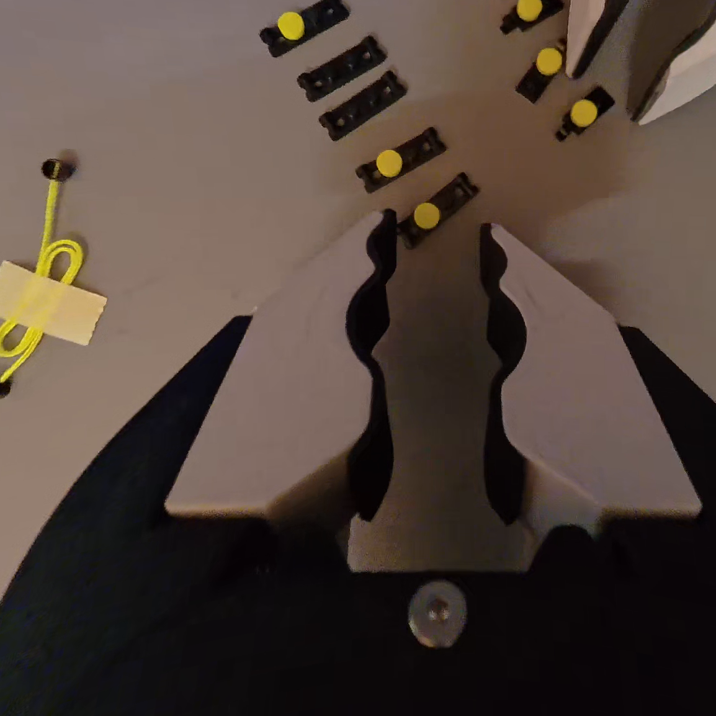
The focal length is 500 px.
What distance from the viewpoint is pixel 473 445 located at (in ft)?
0.509

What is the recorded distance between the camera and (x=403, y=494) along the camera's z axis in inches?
6.27

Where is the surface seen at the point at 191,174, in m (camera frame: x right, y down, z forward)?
(-0.050, -0.060, 0.163)

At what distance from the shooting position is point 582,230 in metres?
0.145

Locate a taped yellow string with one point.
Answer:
[38, 299]

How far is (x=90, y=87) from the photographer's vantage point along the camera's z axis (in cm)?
16.6

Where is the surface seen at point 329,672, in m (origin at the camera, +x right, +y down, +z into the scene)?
(-0.001, 0.028, 0.053)

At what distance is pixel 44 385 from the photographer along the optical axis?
173mm

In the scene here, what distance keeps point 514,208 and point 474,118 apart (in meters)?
0.033

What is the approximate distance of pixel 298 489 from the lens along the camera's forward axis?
2.83 inches

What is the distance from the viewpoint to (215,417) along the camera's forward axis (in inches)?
3.27

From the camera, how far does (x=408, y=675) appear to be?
5.1 cm
